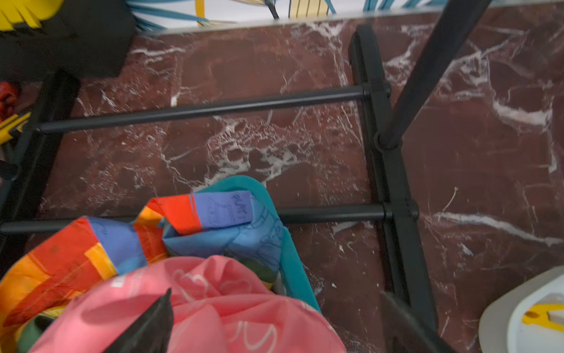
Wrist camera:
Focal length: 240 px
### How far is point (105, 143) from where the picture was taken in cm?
39.6 centimeters.

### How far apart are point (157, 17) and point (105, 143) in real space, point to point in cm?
27.6 centimeters.

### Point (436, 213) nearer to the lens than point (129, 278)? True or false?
False.

